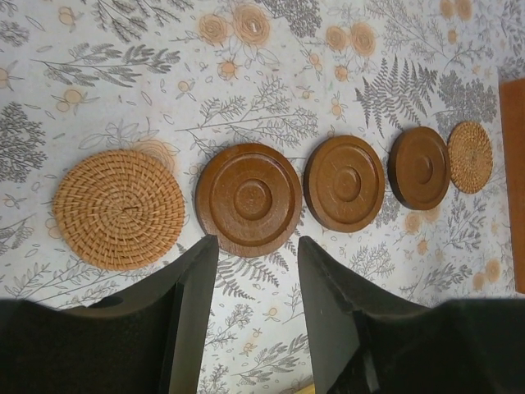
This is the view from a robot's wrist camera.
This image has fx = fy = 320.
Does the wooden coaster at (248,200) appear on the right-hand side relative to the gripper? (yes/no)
No.

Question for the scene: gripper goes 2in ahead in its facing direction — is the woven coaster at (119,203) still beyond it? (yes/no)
Yes.

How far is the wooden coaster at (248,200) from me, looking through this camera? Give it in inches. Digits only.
12.1

